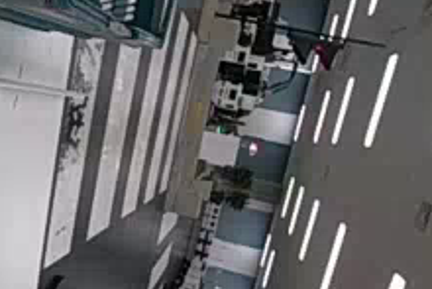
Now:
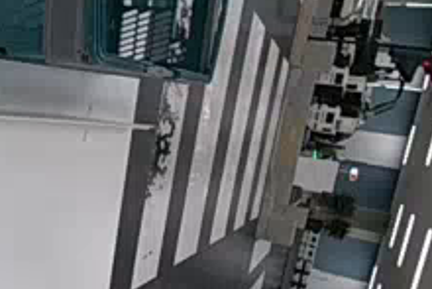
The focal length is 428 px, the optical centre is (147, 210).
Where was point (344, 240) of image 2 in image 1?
[242, 211]
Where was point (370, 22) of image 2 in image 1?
[269, 4]
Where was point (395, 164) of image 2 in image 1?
[287, 140]
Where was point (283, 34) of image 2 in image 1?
[192, 8]
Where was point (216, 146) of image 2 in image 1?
[129, 119]
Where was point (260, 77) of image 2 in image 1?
[170, 50]
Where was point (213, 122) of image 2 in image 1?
[125, 94]
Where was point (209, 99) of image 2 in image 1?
[121, 70]
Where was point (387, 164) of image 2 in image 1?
[281, 140]
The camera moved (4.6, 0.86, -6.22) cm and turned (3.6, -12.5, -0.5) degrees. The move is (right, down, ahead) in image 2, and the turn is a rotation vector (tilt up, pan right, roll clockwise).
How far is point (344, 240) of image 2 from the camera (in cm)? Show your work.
In image 1: (242, 211)
Lens distortion: small
Without the rotation = (242, 211) rotated by (-3.6, 12.5, 0.5) degrees = (347, 240)
Shift in x = 347 - 344 = 3 px, too small to triangulate
Depth by eye ≈ 1428.5 cm
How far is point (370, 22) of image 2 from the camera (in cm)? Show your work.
In image 1: (269, 4)
Lens distortion: small
Without the rotation = (269, 4) rotated by (-3.6, 12.5, 0.5) degrees = (375, 21)
Shift in x = 375 - 370 = 5 px, too small to triangulate
Depth by eye ≈ 794.3 cm
